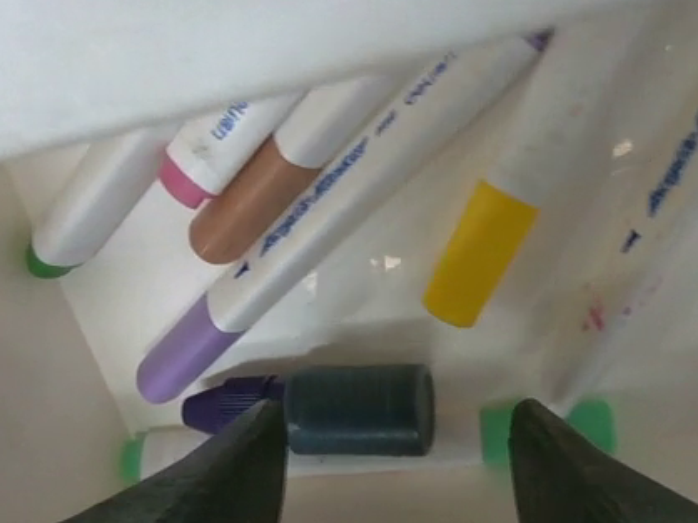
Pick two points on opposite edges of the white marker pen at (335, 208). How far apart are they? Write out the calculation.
Actual span ≈ 1.2 cm
Opposite edges: (314, 185), (354, 228)
Span in pixels = √((354 - 314)² + (228 - 185)²) = 59 px
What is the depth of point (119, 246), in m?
0.165
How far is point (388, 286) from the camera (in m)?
0.161
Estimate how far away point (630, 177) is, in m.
0.148
